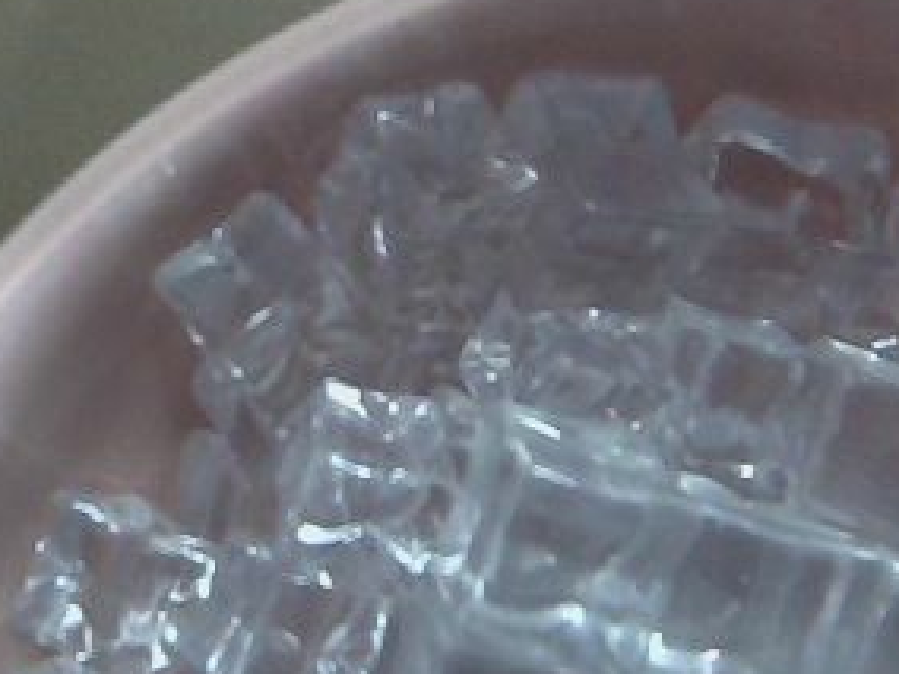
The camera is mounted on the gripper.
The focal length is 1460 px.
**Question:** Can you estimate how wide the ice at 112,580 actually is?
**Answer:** 1.9 centimeters

